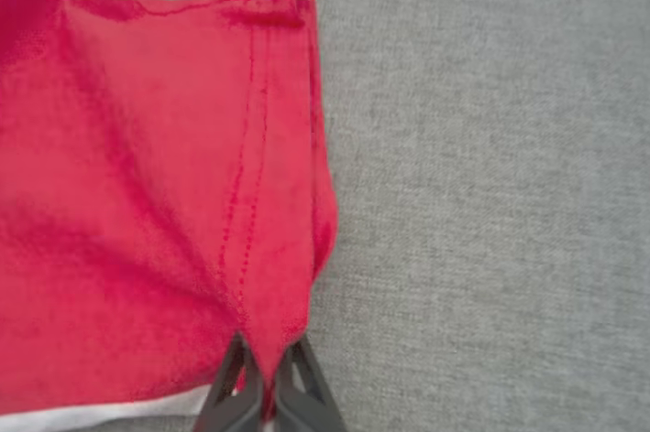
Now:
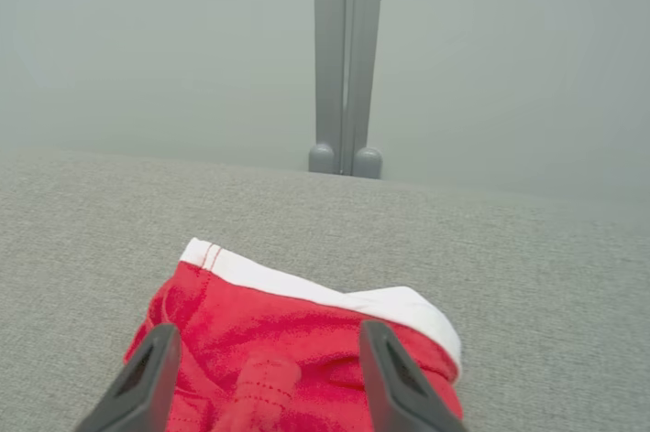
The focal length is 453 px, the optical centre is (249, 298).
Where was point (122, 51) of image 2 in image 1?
out of view
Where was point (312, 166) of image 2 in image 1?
out of view
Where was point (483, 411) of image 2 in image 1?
[555, 37]
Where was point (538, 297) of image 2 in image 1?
out of view
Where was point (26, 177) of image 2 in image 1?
out of view
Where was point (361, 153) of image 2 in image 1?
out of view
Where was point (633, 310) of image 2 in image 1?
out of view
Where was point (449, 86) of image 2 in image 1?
out of view
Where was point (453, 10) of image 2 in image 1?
out of view
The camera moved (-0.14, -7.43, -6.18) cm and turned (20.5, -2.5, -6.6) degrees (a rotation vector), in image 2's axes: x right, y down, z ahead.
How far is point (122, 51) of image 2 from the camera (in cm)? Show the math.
Same point in image 1: out of view, so can't triangulate
Depth by eye ≈ 67.5 cm
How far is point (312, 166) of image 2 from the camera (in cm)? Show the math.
Same point in image 1: out of view, so can't triangulate
Depth by eye ≈ 69.7 cm
